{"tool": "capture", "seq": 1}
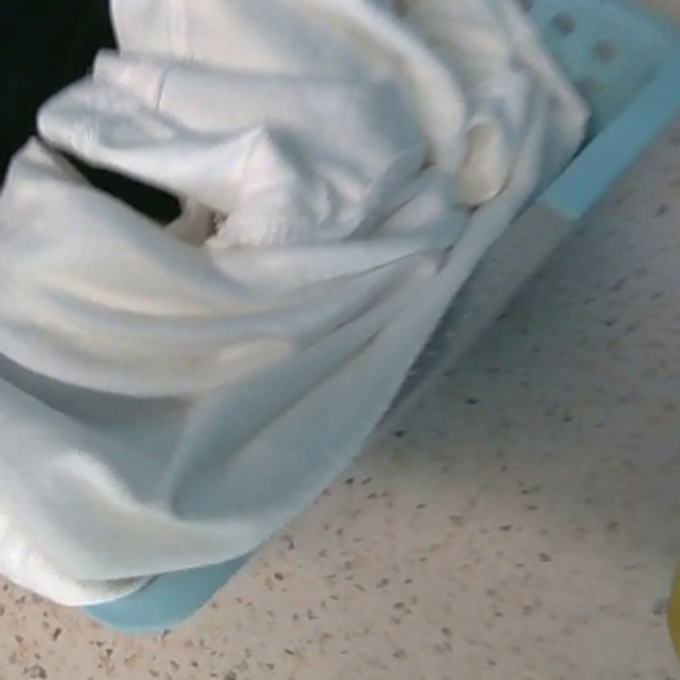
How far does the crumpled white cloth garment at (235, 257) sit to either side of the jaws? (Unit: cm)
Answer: left 1.2
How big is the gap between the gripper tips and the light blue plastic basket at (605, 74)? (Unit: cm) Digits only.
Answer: 19.6
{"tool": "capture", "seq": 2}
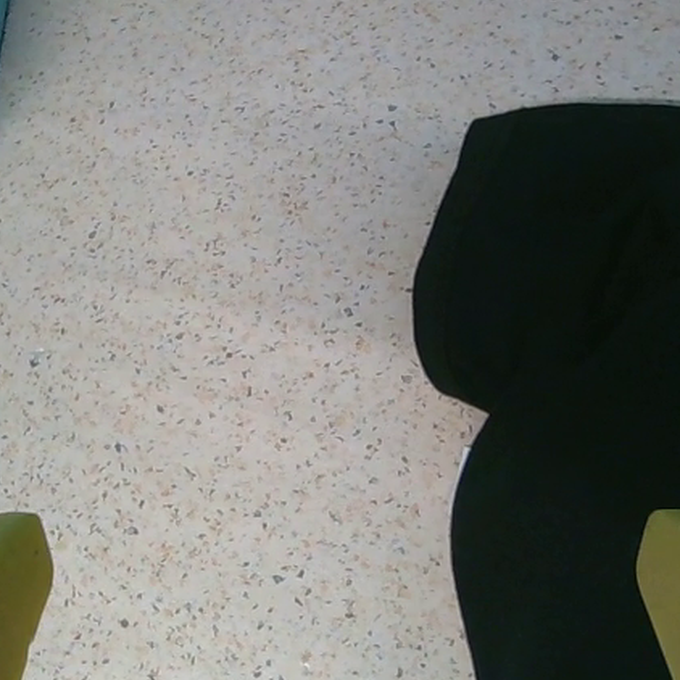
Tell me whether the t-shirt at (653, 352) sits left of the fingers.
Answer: nope
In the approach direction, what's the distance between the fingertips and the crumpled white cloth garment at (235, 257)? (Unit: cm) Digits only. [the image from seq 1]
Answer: 10.0
